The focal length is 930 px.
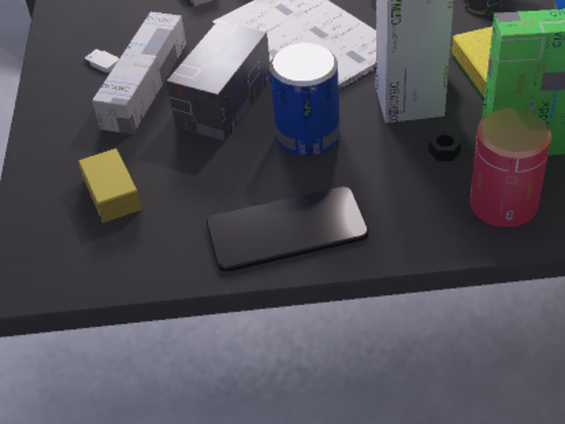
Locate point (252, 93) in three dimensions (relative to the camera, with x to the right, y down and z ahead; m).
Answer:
(-0.036, -0.142, 1.131)

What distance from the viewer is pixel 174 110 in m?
1.097

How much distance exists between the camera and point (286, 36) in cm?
121.6

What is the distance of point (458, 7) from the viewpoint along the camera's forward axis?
1.256 meters

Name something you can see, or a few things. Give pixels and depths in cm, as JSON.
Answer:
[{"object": "nut", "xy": [445, 145], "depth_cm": 106.9}, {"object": "box", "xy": [219, 80], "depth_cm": 106.3}]

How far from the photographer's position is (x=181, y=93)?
42.18 inches

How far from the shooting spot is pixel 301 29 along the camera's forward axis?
1224 millimetres

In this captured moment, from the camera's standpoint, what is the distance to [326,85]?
3.286 ft

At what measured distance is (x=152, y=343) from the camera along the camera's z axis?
5.849 ft

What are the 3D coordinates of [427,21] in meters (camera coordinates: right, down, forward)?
(0.157, -0.207, 1.001)

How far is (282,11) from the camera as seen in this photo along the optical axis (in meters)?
1.254
